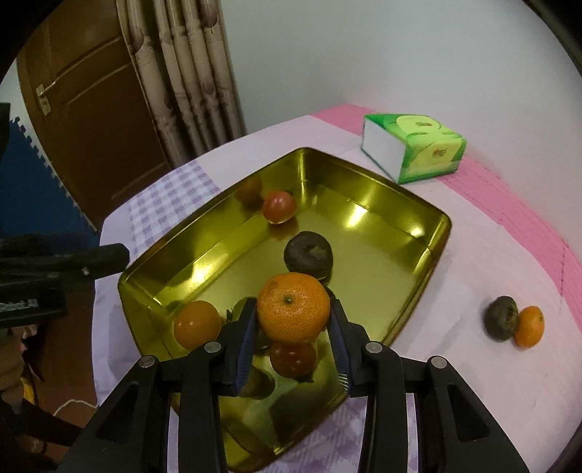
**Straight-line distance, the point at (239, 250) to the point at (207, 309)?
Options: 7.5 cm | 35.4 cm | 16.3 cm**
7.5 cm

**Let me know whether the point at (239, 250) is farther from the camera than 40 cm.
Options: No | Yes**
No

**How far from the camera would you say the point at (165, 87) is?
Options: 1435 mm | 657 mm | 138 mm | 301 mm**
657 mm

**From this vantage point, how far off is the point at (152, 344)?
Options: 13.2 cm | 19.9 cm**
13.2 cm

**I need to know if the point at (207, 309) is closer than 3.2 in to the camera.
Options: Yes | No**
No

